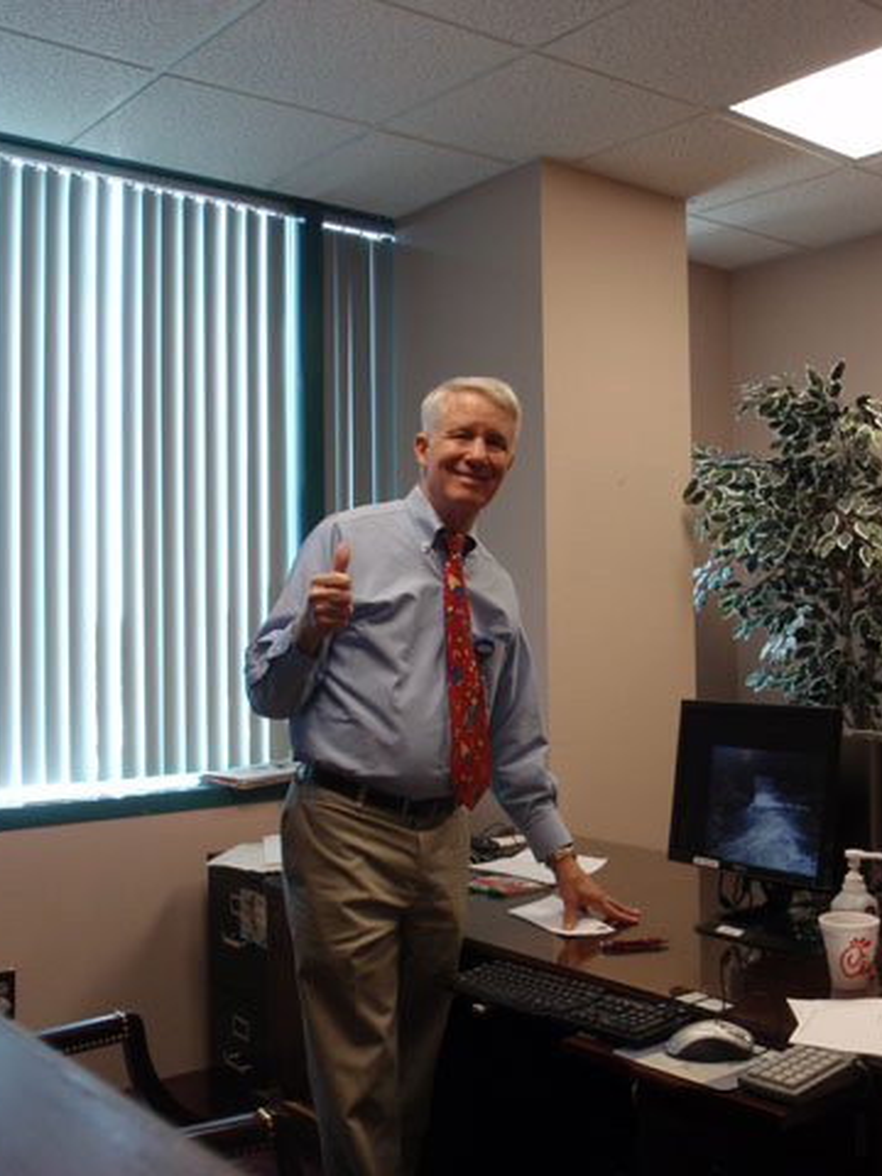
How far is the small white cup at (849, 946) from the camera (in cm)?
197.8
